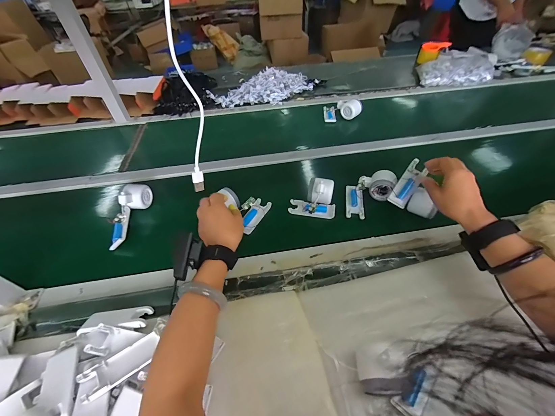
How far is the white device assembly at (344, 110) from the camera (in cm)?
87.9
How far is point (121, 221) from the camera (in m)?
0.531
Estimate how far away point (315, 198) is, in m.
0.529
